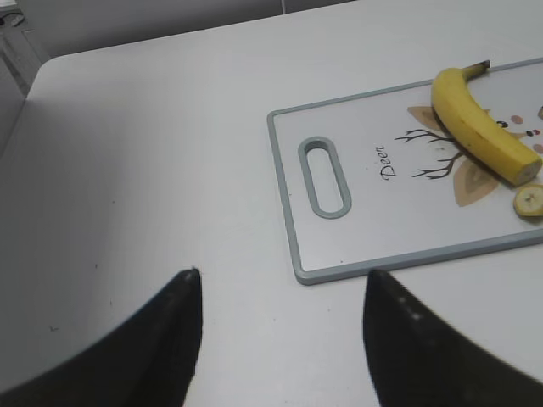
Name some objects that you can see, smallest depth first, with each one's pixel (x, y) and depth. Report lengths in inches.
- yellow banana: [528, 201]; 14.1 in
- white cutting board: [417, 199]; 15.4 in
- yellow banana: [452, 102]; 16.0 in

